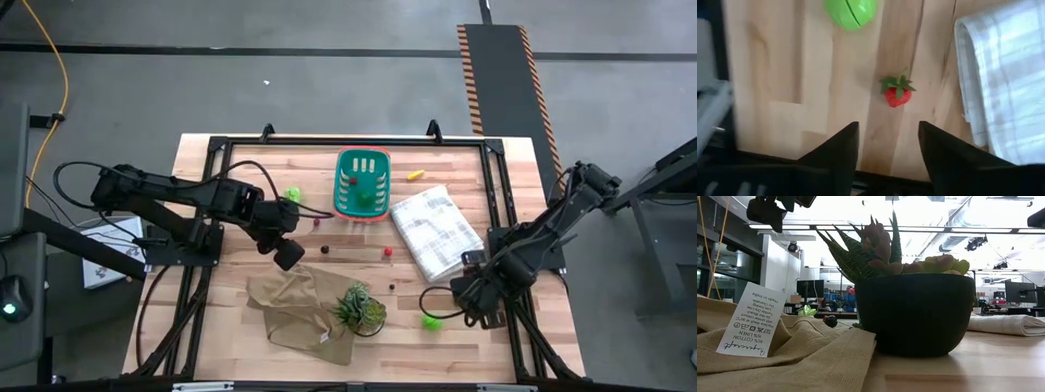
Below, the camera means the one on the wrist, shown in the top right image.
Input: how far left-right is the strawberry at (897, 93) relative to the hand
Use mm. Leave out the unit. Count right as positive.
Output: 14
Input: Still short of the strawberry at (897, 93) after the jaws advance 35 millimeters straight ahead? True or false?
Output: True
